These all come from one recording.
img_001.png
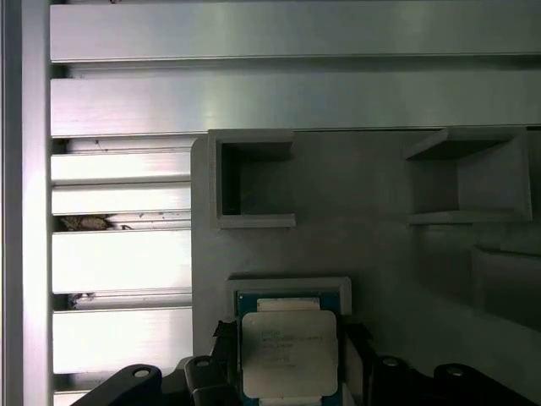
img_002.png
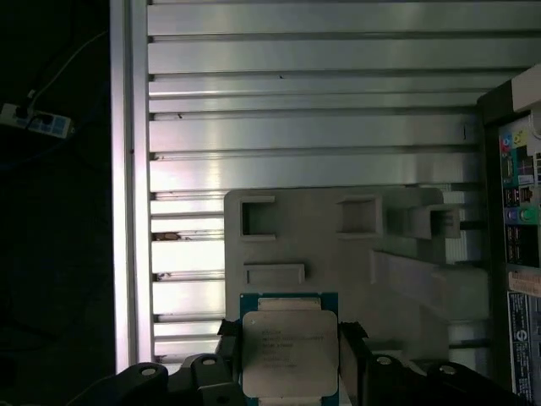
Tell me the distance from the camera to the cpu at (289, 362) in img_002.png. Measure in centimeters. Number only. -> 14.2
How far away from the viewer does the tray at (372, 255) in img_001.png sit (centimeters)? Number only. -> 16.6
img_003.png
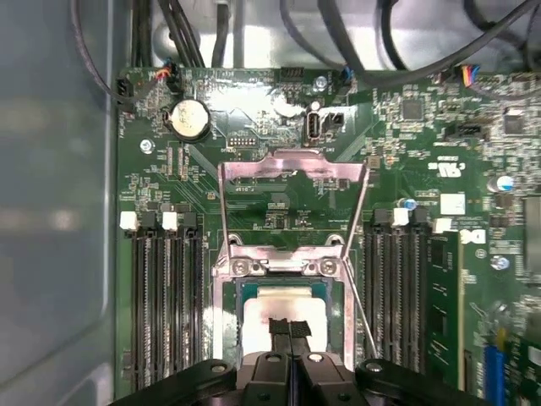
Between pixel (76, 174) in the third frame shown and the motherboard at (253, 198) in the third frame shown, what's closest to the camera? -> pixel (76, 174) in the third frame shown
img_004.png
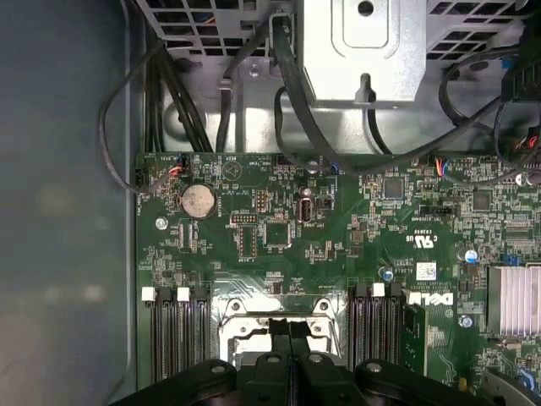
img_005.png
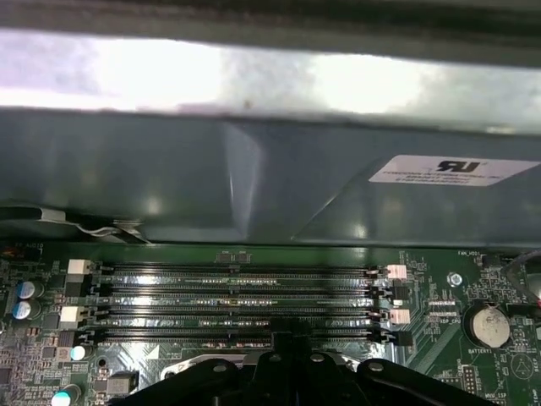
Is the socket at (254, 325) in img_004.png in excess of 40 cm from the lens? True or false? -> false
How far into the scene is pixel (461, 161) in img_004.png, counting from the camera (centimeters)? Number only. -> 21.7
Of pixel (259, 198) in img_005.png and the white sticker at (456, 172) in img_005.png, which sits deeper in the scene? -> pixel (259, 198) in img_005.png
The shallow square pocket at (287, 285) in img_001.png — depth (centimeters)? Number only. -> 15.3
